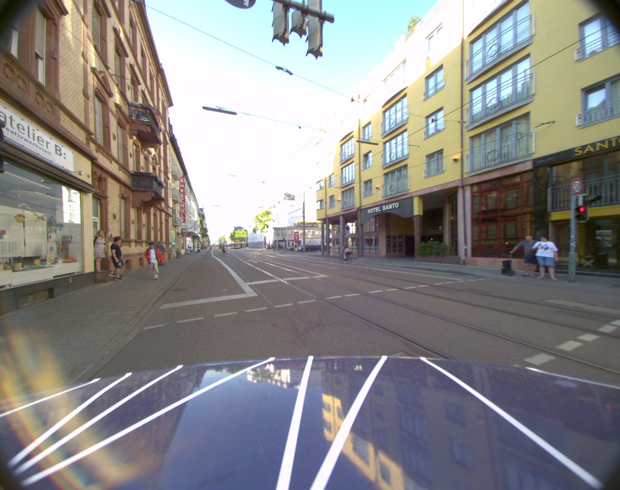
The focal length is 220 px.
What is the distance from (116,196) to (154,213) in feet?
24.2

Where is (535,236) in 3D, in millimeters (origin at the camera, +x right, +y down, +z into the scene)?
(10359, -483, 10061)

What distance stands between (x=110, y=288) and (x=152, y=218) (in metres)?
10.3

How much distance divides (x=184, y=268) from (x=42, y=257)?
32.7 feet

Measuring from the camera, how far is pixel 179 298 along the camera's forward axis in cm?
735

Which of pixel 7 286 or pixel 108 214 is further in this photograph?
pixel 108 214

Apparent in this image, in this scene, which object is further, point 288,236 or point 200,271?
point 288,236

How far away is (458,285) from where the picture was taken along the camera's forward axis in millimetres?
8419

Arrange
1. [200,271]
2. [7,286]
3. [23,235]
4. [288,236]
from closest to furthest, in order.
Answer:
[7,286]
[23,235]
[200,271]
[288,236]

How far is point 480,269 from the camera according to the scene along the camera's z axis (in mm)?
12087

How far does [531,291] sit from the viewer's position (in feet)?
23.9

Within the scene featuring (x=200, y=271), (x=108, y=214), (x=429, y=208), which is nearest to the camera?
(x=108, y=214)

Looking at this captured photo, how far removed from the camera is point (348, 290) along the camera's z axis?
7658 mm

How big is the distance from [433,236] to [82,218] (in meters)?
29.5

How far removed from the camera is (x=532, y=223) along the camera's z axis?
10.5 meters

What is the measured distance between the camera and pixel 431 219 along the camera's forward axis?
25322 millimetres

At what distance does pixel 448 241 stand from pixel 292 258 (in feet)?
49.5

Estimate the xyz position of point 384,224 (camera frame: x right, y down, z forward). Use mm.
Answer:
(7831, -2478, 23182)

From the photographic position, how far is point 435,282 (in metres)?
9.08

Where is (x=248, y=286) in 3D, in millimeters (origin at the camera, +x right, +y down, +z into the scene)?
(-2541, 1603, 8826)

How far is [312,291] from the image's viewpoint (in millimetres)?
7523

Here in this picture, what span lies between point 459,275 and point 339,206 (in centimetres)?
1678

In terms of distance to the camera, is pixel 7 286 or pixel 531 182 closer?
pixel 7 286
